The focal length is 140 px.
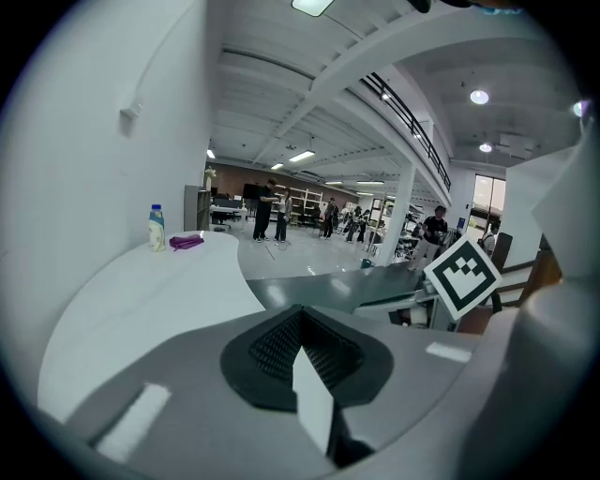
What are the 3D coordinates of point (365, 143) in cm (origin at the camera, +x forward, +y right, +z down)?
(271.6, 150.9, -212.6)

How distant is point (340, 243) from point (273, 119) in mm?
4380

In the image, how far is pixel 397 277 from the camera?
2.52 m

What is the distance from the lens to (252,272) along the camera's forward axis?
2.32 m

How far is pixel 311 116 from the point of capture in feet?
6.98

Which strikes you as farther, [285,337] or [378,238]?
[378,238]

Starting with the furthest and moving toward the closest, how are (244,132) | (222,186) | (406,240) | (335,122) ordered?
(222,186) → (406,240) → (244,132) → (335,122)

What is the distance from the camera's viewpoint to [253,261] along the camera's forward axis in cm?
272.0

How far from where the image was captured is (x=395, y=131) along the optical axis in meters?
1.88

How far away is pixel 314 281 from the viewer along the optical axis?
200.1 centimetres

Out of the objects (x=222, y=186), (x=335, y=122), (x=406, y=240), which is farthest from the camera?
(x=222, y=186)

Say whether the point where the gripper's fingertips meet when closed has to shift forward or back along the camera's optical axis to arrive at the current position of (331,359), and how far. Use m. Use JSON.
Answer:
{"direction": "back", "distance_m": 0.040}

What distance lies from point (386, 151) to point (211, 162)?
5.79 m

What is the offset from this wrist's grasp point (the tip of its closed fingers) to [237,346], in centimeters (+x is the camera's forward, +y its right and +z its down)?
(-5.6, -3.7, -0.2)

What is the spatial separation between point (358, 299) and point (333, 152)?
12.356ft

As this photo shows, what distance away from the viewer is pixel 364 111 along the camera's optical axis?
1514mm

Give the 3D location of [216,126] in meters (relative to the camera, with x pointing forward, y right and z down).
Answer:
(2.558, -1.973, -2.638)

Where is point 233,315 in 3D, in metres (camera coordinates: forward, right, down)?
(0.307, -0.162, 0.197)

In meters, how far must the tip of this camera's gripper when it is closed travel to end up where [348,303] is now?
1.80

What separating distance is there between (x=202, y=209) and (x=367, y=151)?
12.082ft

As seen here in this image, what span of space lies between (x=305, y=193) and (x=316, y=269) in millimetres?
3463

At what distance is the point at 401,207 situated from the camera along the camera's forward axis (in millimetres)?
2659

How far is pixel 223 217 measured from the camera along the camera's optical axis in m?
4.56

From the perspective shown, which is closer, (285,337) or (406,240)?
(285,337)

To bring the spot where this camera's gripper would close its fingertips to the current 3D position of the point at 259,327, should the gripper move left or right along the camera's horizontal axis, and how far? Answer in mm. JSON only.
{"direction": "left", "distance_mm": 30}

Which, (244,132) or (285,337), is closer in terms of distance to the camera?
(285,337)

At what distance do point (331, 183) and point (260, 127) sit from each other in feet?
10.86
